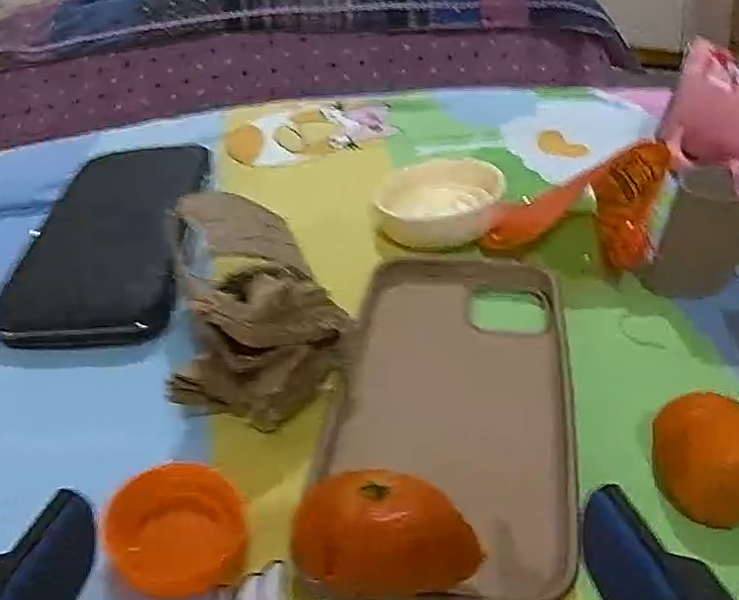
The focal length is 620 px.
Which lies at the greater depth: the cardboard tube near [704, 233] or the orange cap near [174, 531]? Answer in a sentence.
I think the cardboard tube.

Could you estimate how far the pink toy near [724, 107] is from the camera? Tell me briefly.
Estimated at 32.5 cm.

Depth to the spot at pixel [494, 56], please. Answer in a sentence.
The spot at pixel [494, 56] sits about 102.6 cm away.

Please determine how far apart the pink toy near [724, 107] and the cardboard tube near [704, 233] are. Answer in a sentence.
It comes to 15.6 cm.

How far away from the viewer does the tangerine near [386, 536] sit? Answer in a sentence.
It's about 13.2 cm away.

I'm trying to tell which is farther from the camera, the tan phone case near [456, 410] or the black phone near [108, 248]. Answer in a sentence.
The more distant is the black phone.

